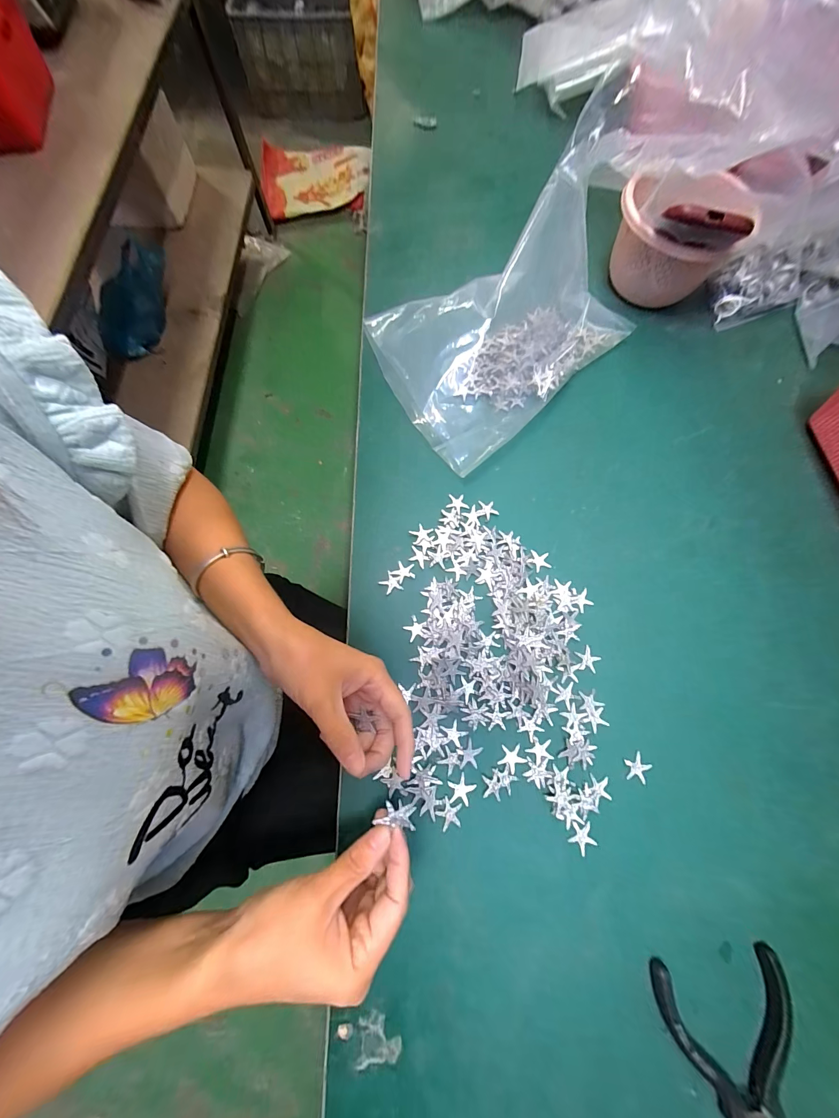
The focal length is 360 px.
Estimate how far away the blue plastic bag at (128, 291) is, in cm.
101.9
